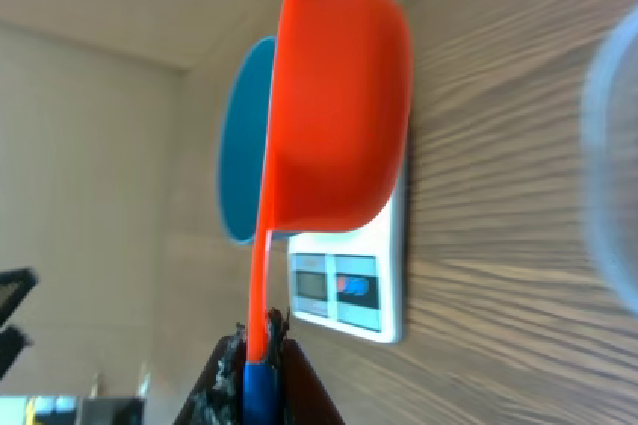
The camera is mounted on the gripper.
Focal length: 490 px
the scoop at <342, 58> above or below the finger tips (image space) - Above
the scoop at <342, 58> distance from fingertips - 6.2 centimeters
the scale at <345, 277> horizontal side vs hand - Right
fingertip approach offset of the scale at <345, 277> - 25.6 centimeters
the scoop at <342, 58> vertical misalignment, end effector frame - 5.3 centimeters up
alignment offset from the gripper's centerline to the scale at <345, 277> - 5.7 centimeters right / 16.2 centimeters down
